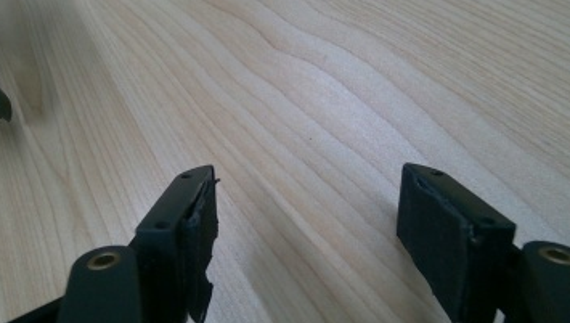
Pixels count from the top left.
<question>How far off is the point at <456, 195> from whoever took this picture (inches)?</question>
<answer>2.9 inches</answer>
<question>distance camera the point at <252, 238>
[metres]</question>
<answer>0.119 metres</answer>
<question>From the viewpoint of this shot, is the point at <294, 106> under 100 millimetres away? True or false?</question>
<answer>False</answer>
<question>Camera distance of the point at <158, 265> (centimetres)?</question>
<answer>6.7 centimetres</answer>
